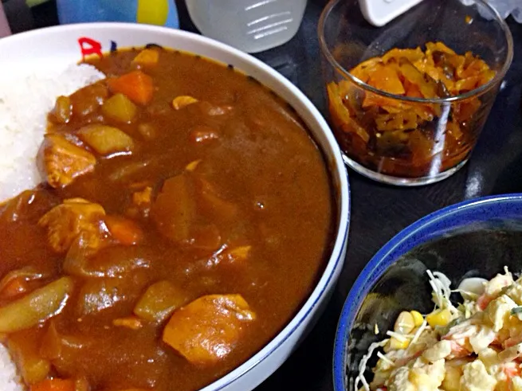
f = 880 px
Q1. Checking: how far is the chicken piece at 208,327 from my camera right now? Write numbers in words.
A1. Four hundred twenty-two millimetres.

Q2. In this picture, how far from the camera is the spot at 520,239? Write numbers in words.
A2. Four hundred fifty-five millimetres.

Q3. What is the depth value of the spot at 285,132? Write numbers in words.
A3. Five hundred five millimetres.

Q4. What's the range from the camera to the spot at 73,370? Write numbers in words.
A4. Four hundred thirteen millimetres.

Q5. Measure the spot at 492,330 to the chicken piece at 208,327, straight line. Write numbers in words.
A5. One hundred thirty-five millimetres.

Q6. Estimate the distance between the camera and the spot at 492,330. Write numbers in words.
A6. Four hundred eleven millimetres.

